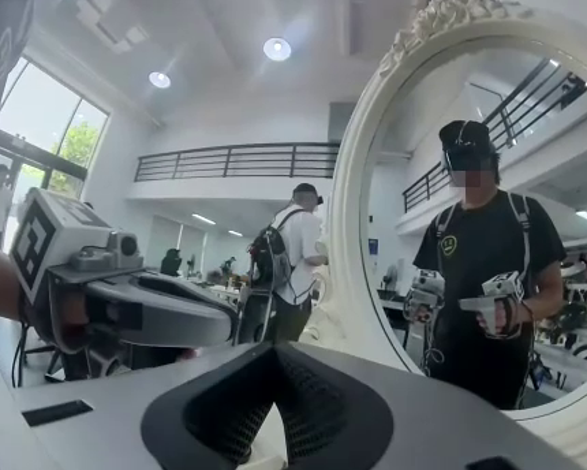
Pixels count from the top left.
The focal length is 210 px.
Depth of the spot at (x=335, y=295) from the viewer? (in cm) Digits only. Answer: 36
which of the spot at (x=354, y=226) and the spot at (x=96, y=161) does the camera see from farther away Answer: spot at (x=96, y=161)
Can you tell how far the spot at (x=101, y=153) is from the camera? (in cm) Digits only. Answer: 337
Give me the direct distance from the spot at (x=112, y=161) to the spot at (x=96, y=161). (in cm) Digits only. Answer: 40
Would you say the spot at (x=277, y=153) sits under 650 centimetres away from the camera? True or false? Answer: True.
